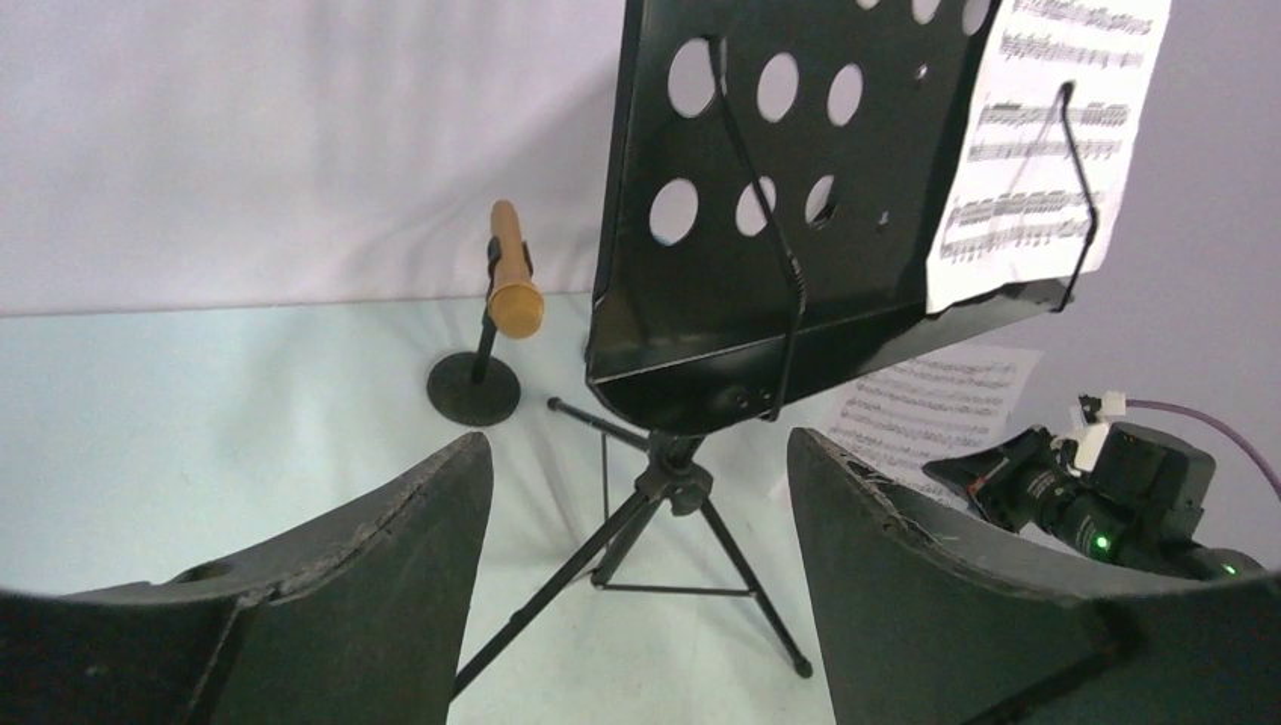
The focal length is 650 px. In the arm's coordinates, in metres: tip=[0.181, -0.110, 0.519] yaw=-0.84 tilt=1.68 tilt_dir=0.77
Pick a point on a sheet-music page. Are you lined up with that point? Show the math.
Sheet-music page: pixel (1082, 41)
Spot straight below the gripper: below the picture
Offset right in the picture ≈ 0.238 m
Offset up in the picture ≈ 0.292 m
Picture right, in the arm's axes = (cos(yaw), sin(yaw)) = (cos(-0.84), sin(-0.84)) = (0.667, -0.745)
Picture up, in the arm's axes = (-sin(yaw), cos(yaw)) = (0.745, 0.667)
Move = offset right * picture right + offset up * picture up = 0.238 * (0.667, -0.745) + 0.292 * (0.745, 0.667) = (0.376, 0.017) m
New position = tip + move = (0.181, -0.110) + (0.376, 0.017) = (0.557, -0.093) m
Length of the move = sqrt(0.376^2 + 0.017^2) = 0.376 m
Lined up (within 0.02 m)? 0.376 >= 0.02, so no
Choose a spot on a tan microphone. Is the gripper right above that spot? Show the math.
Tan microphone: pixel (514, 298)
Spot straight below the gripper: below the picture
Offset right in the picture ≈ -0.028 m
Offset up in the picture ≈ 0.357 m
Picture right, in the arm's axes = (cos(yaw), sin(yaw)) = (cos(-0.84), sin(-0.84)) = (0.667, -0.745)
Picture up, in the arm's axes = (-sin(yaw), cos(yaw)) = (0.745, 0.667)
Move = offset right * picture right + offset up * picture up = -0.028 * (0.667, -0.745) + 0.357 * (0.745, 0.667) = (0.247, 0.259) m
New position = tip + move = (0.181, -0.110) + (0.247, 0.259) = (0.428, 0.149) m
Length of the move = sqrt(0.247^2 + 0.259^2) = 0.358 m
Lined up (within 0.02 m)? 0.358 >= 0.02, so no
